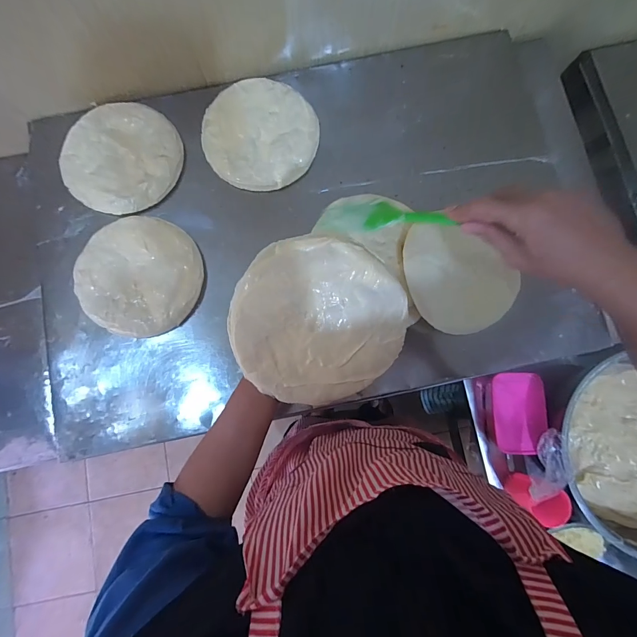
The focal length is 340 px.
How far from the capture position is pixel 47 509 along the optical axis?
1264 millimetres

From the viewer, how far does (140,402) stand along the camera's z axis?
0.555 metres

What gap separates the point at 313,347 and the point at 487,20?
0.684m

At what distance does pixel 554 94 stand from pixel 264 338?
0.718 meters

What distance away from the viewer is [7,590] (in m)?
1.308

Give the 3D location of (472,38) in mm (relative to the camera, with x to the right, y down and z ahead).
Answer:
(289, -528, 646)

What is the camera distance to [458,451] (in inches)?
38.12

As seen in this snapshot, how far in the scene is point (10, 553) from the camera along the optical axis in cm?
125.7

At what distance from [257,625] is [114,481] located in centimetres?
143.1

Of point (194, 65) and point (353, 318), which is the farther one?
point (194, 65)

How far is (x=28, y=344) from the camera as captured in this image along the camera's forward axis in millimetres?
639

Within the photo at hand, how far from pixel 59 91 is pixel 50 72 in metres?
0.031

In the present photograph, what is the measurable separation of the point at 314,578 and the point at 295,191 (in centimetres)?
55.0

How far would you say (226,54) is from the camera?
583 millimetres

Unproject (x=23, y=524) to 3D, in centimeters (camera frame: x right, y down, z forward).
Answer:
(-107.9, 75.5, 125.6)

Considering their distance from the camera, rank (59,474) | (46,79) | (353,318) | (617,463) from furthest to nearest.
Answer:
1. (59,474)
2. (617,463)
3. (46,79)
4. (353,318)

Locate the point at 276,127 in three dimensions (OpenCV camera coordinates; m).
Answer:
(-0.073, -0.329, 0.592)

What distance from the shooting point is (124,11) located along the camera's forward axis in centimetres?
49.8

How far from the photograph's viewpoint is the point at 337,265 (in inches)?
14.65

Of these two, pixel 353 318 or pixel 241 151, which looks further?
pixel 241 151

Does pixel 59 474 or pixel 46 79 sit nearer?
pixel 46 79

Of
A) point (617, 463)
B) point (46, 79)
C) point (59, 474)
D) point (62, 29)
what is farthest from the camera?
point (59, 474)

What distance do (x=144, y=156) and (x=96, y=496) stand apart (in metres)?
1.303
